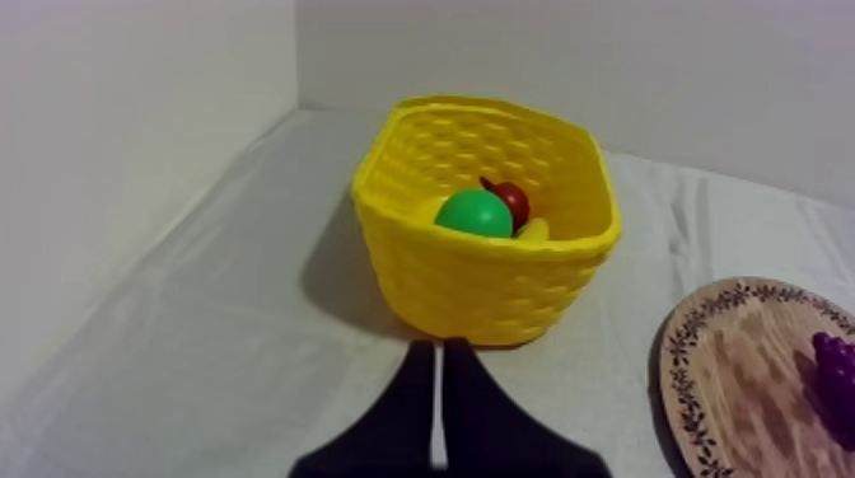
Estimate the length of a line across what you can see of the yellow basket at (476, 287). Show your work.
Real size: about 18.2 cm
Edge pixels: (354, 183), (603, 260)
Size in pixels = sqrt((603 - 354)^2 + (260 - 183)^2) = 261 px
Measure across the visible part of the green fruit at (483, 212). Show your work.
Real size: about 6.2 cm
Edge pixels: (443, 205), (512, 218)
Size in pixels = sqrt((512 - 443)^2 + (218 - 205)^2) = 70 px
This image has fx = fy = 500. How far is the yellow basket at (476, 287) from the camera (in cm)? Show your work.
Distance from the camera = focal length * real size / size in pixels = 500 * 18.2 / 261 = 34.9 cm
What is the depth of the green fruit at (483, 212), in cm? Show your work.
Distance from the camera = focal length * real size / size in pixels = 500 * 6.2 / 70 = 44.3 cm
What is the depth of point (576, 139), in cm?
44.7
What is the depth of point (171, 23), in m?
0.413
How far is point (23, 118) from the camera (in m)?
0.273
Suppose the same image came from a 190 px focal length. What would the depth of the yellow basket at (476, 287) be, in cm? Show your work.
Distance from the camera = focal length * real size / size in pixels = 190 * 18.2 / 261 = 13.2 cm
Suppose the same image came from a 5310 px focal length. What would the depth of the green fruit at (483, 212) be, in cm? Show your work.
Distance from the camera = focal length * real size / size in pixels = 5310 * 6.2 / 70 = 470.3 cm
